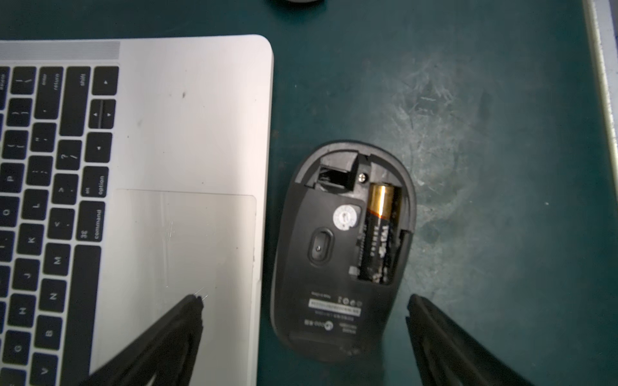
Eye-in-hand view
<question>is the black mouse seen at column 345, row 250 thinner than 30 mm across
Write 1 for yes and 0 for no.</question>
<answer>0</answer>
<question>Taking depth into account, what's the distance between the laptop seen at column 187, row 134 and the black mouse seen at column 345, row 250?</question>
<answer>105 mm</answer>
